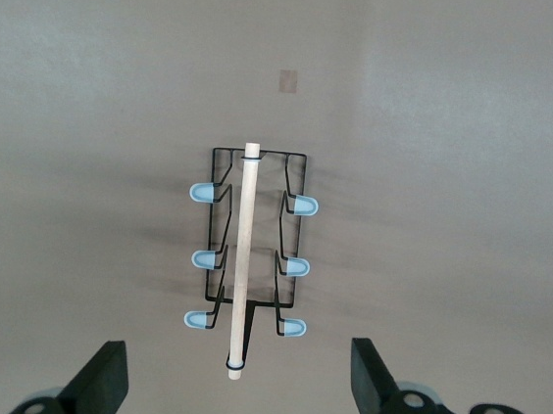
- deeper object, the point at (156,49) vs the point at (236,355): point at (156,49)
- the point at (423,116) z distance from camera (millimetres): 521
- the point at (209,345) depth from viewpoint (millimetres): 590
- the point at (509,232) to the point at (236,355) straight line (millimetres): 421
- the point at (167,131) distance from viewpoint (millimetres): 530
- farther item, the point at (509,232) vs the point at (112,358): point at (509,232)
